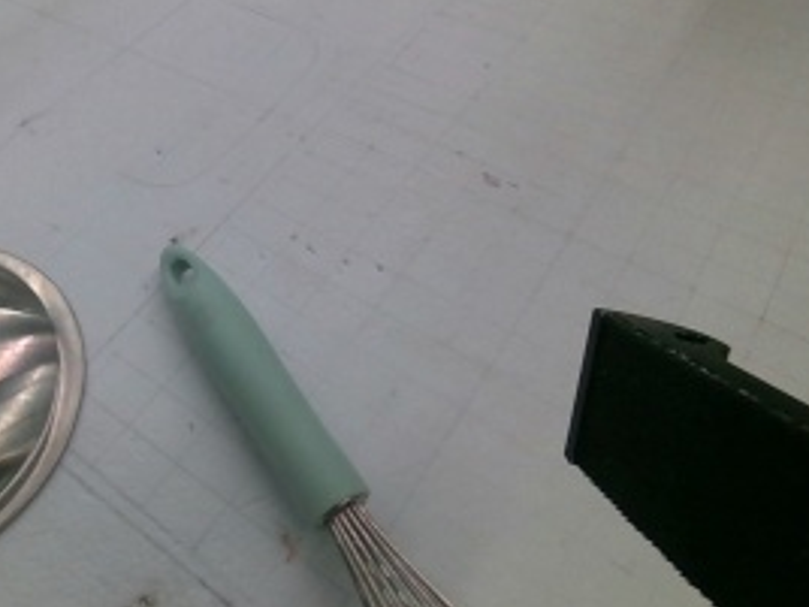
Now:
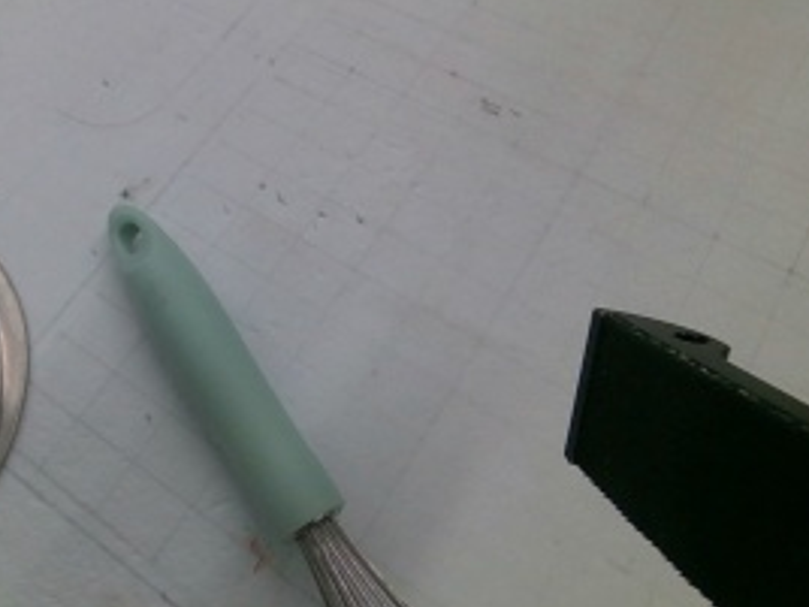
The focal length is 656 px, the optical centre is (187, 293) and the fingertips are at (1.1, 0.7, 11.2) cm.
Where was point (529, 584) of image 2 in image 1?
[539, 579]
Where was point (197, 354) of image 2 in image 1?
[238, 365]
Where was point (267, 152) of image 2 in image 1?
[298, 210]
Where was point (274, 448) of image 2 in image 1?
[306, 443]
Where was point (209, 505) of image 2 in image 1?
[245, 503]
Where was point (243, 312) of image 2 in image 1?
[277, 340]
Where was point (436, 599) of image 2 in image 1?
[455, 592]
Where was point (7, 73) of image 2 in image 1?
[74, 142]
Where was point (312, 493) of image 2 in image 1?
[338, 480]
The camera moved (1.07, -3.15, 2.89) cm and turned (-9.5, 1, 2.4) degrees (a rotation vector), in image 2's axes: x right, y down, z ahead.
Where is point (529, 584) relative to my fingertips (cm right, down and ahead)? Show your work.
Match in image 1: (539, 579)
Lens distortion: small
Corrected for the turn = (539, 579) rotated by (9.5, -1, -2.4) degrees = (515, 442)
Shift in y = 442 - 584 = -142 px
Pixels from centre = 442 - 293 = 149 px
Depth = (focal length * move down - pixels from centre * move ahead) / shift = (656 * (-3.15) - 149 * 2.89) / (-142) = (-2066.4 - 430.61) / (-142) = -2497.01 / (-142) = 17.6 cm
Right of the camera: about 9.3 cm
Down from the camera: about 7.9 cm
From the fingertips = (right, down, depth) - fingertips = (9.3, 7.9, 17.6) - (1.1, 0.7, 11.2) = (8.2, 7.2, 6.4) cm
Is that point where the fingertips would close? no
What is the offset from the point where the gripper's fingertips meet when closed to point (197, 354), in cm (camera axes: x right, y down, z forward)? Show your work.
Match in image 1: (238, 365)
Lens distortion: small
Corrected for the turn = (238, 365) rotated by (9.5, -1, -2.4) degrees = (227, 254)
Shift in y = 254 - 354 = -100 px
Pixels from centre = 254 - 293 = -39 px
Depth = (focal length * move down - pixels from centre * move ahead) / shift = (656 * (-3.15) - (-39) * 2.89) / (-100) = (-2066.4 - (-112.71)) / (-100) = -1953.69 / (-100) = 19.5 cm
Right of the camera = (x - centre x) * depth / focal length = (197 - 187) * 19.5 / 656 = 0.3 cm
Down from the camera = (y - centre y) * depth / focal length = (354 - 293) * 19.5 / 656 = 1.8 cm
From the fingertips = (right, down, depth) - fingertips = (0.3, 1.8, 19.5) - (1.1, 0.7, 11.2) = (-0.8, 1.1, 8.3) cm
Is that point where the fingertips would close? no
